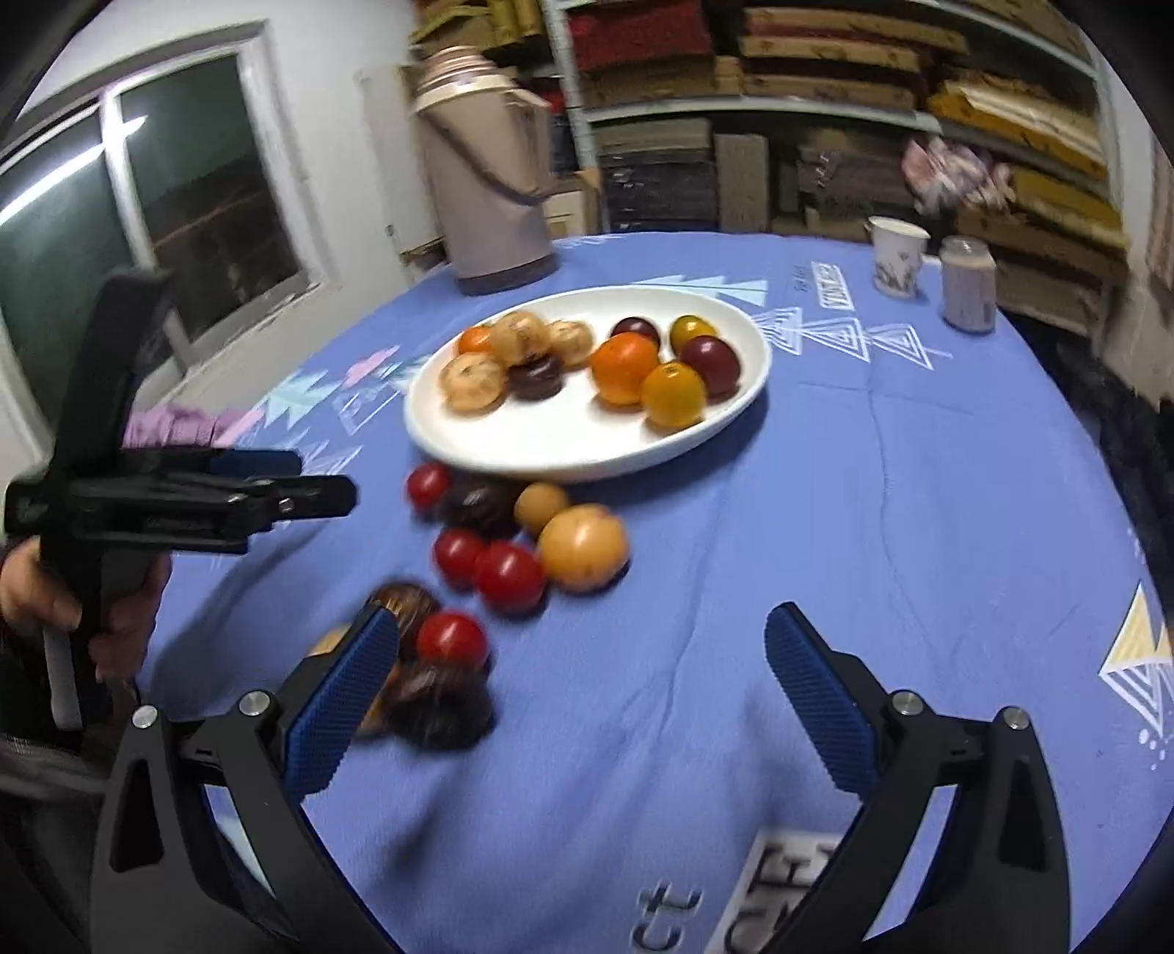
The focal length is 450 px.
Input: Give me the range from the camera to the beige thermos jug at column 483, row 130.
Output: The beige thermos jug at column 483, row 130 sits 0.438 meters from the camera.
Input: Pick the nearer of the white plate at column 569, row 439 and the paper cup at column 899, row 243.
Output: Comparing the white plate at column 569, row 439 and the paper cup at column 899, row 243, the smaller distance from the camera belongs to the white plate.
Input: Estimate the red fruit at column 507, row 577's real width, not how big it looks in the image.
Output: Side to side, the width of the red fruit at column 507, row 577 is about 0.032 meters.
